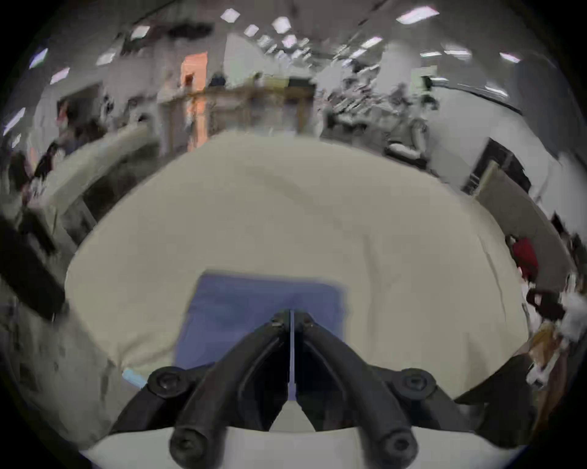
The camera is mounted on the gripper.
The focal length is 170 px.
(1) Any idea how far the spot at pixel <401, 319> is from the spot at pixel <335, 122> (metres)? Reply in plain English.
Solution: Around 3.690m.
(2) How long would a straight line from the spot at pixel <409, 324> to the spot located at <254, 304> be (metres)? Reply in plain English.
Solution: My estimate is 0.273m.
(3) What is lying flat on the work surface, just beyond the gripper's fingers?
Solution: It is a blue, roughly rectangular piece that looks like cloth.
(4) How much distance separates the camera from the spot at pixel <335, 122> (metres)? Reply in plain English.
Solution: It's about 2.960m away.
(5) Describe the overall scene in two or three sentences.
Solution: A black two-fingered gripper reaches over a large, pale surface with a flat blue item on it. Behind it is a big indoor space with rows of bright ceiling lights, cluttered tables and assorted equipment. The picture is somewhat blurry and its corners are dark.
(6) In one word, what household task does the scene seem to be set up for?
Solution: Folding
